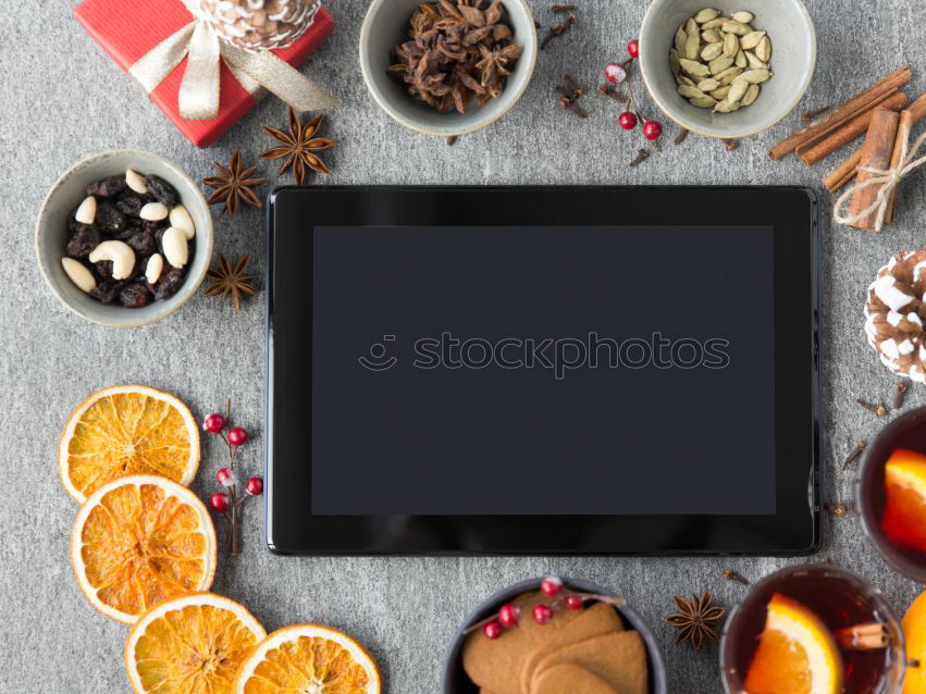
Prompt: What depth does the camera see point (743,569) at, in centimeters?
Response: 54.3cm

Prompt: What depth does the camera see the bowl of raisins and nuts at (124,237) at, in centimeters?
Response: 52.2cm

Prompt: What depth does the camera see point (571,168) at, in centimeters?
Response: 55.1cm

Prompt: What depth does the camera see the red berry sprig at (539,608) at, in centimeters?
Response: 49.8cm

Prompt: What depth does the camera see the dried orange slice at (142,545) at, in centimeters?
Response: 53.5cm

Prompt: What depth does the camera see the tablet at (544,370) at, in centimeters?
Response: 53.6cm

